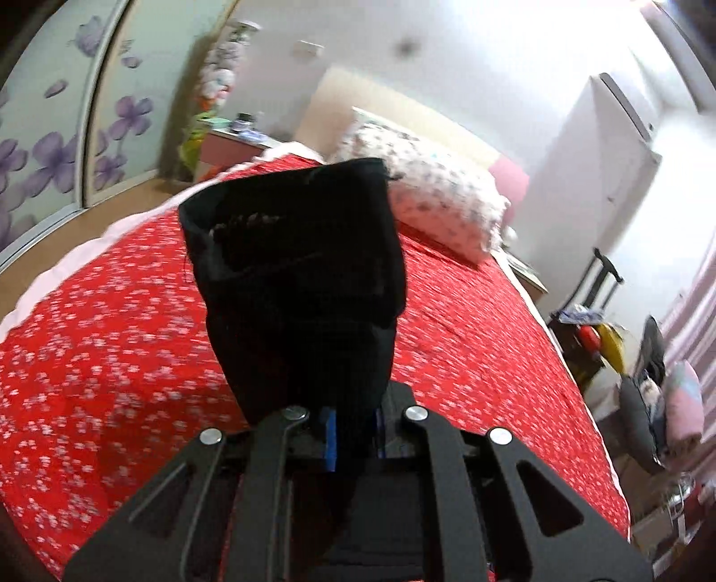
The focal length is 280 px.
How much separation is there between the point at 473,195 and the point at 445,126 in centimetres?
77.8

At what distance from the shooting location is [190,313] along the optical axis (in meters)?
0.344

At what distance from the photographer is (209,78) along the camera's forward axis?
1150 mm

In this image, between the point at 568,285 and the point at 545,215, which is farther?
the point at 568,285

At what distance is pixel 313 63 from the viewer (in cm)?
128.9

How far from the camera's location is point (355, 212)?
0.085m

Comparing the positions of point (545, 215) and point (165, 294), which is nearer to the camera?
point (165, 294)

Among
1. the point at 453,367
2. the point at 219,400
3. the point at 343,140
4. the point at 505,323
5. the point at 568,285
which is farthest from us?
the point at 568,285

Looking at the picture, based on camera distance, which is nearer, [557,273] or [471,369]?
[471,369]

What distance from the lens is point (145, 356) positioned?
257 millimetres

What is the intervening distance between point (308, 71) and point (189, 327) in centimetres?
177.0

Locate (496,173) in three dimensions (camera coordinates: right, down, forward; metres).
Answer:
(0.916, -0.785, 1.536)

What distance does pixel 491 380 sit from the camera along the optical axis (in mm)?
547

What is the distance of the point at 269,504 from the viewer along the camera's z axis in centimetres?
4.2

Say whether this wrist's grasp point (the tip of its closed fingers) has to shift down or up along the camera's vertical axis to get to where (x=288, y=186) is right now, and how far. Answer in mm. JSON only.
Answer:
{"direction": "up", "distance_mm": 71}

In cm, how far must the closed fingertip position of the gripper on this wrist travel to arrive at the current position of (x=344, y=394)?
4.3

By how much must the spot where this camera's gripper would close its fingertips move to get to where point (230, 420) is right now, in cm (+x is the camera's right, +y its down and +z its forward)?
(-14.4, 11.0, 13.2)

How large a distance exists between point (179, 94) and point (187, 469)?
213.1cm

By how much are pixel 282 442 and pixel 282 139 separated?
1905mm

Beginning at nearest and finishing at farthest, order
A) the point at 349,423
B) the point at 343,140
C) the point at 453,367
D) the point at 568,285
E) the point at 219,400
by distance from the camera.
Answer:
the point at 349,423, the point at 219,400, the point at 453,367, the point at 343,140, the point at 568,285

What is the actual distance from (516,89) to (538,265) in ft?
4.620

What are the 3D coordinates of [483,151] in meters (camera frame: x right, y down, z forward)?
(0.817, -0.913, 1.486)

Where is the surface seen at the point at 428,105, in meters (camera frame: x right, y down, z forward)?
(0.453, -1.188, 1.416)

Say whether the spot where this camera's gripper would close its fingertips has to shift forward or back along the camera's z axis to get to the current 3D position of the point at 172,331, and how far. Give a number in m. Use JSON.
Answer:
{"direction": "forward", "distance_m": 0.176}

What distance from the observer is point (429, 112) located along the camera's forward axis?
139.4cm

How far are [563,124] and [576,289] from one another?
4.140ft

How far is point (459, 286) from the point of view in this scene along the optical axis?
2.923 ft
